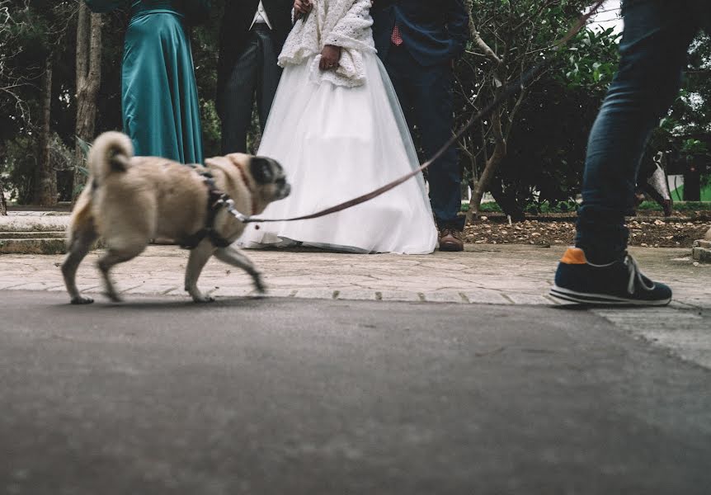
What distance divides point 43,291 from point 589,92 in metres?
7.02

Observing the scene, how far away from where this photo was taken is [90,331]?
2.43 meters

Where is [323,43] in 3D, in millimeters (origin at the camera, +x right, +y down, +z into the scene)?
(-235, -1509, 5902)

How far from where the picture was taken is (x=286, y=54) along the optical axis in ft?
19.8

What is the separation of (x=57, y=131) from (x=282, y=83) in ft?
56.5

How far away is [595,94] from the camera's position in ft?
29.2

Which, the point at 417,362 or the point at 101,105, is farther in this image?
the point at 101,105

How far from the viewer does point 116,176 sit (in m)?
2.87

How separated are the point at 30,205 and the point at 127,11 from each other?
27.4 ft

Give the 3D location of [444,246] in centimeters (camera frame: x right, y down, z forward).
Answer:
(68, -1, 611)

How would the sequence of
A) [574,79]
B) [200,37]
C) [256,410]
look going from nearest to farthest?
[256,410] → [574,79] → [200,37]

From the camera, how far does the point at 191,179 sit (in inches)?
121

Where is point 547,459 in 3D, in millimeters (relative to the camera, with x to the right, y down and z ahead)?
(317, 349, 1318)

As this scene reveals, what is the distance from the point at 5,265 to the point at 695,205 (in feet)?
56.3

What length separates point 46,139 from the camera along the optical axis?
19.5 metres

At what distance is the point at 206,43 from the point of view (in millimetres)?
16453

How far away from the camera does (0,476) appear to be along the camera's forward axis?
120 centimetres

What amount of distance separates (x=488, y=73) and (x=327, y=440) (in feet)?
26.1

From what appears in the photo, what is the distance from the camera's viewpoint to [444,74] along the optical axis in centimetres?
611

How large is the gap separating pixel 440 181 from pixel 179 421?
4.88 metres

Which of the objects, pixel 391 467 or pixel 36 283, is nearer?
pixel 391 467

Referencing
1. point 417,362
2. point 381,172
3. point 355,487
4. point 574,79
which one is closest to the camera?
point 355,487

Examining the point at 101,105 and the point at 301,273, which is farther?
the point at 101,105
